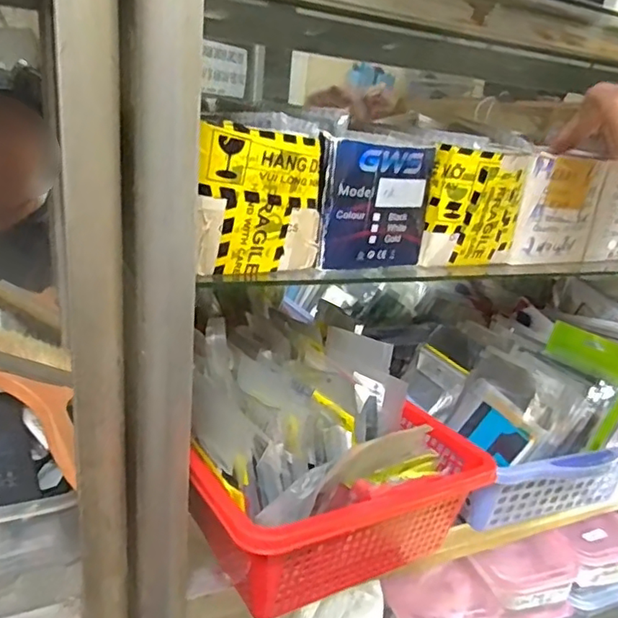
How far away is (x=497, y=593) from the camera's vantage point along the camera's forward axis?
0.71 m

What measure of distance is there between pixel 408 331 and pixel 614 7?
0.38m

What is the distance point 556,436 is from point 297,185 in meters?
0.32

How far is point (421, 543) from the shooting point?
0.42 metres

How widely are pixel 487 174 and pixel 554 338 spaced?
23.6cm

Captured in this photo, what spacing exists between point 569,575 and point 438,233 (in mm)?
543

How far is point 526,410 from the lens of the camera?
0.49 m

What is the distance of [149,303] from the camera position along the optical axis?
314 millimetres

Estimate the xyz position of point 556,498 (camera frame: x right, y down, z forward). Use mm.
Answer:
(217, 166, 491)

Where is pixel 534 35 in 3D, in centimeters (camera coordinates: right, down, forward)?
(17.7, -21.4, 43.9)

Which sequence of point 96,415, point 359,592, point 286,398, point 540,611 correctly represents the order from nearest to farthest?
point 96,415
point 286,398
point 359,592
point 540,611

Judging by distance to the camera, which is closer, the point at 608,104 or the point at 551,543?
the point at 608,104

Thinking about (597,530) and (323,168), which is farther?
(597,530)

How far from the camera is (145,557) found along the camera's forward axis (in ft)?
1.20

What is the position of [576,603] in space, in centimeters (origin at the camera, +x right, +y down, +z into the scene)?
(37.3, 41.1, 78.2)

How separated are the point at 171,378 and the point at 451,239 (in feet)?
0.80

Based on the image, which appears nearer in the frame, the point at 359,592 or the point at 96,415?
the point at 96,415

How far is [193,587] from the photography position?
39.0cm

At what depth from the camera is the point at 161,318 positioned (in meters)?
0.32

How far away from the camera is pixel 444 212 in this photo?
16.97 inches

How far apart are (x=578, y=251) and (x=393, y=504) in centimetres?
30.3

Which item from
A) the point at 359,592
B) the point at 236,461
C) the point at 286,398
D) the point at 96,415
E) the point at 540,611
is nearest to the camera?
the point at 96,415

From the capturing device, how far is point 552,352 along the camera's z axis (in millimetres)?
572
